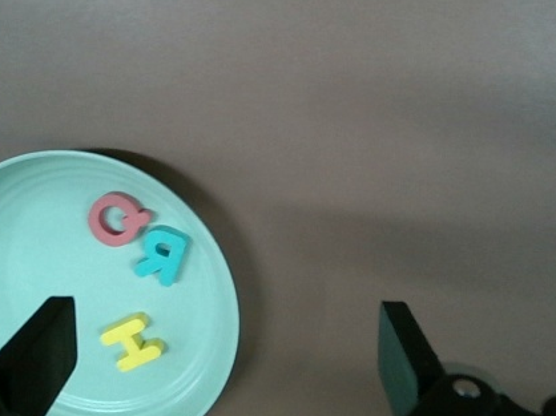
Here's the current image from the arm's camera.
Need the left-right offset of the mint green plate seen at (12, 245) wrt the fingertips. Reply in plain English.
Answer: The left-right offset of the mint green plate seen at (12, 245) with respect to the end effector is 15.0 centimeters to the left.
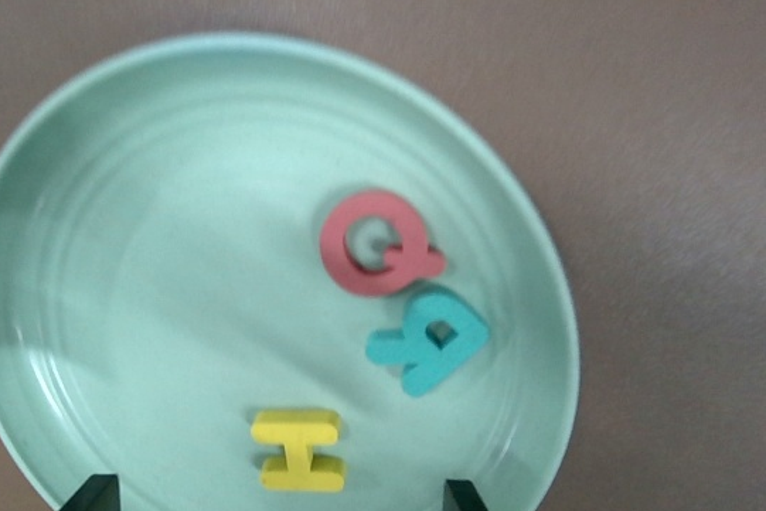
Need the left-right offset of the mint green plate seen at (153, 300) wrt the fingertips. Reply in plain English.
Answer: The left-right offset of the mint green plate seen at (153, 300) with respect to the end effector is 4.8 centimeters to the left.
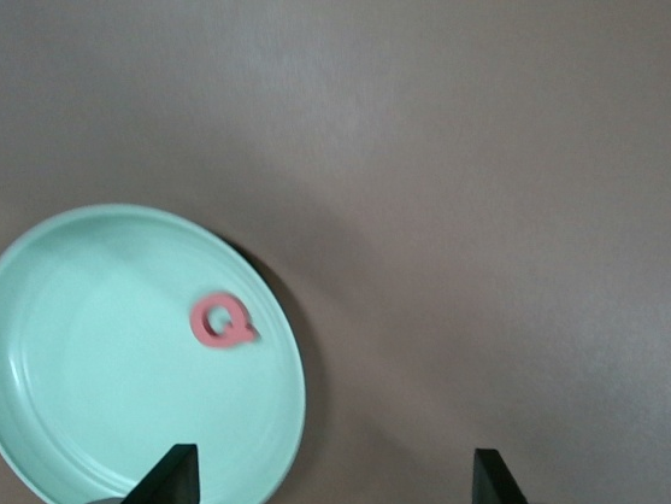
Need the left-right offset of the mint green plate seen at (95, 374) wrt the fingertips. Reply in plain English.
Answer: The left-right offset of the mint green plate seen at (95, 374) with respect to the end effector is 15.8 centimeters to the left.
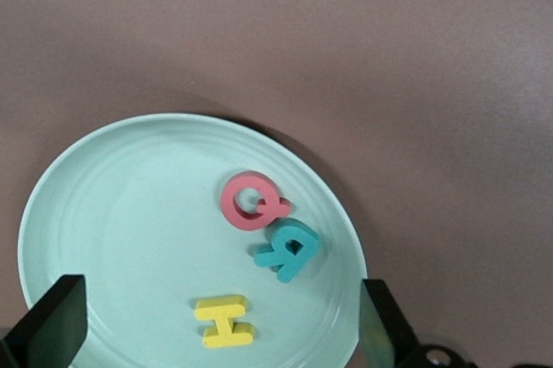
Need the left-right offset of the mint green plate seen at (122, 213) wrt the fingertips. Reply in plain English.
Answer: The left-right offset of the mint green plate seen at (122, 213) with respect to the end effector is 6.8 centimeters to the left.
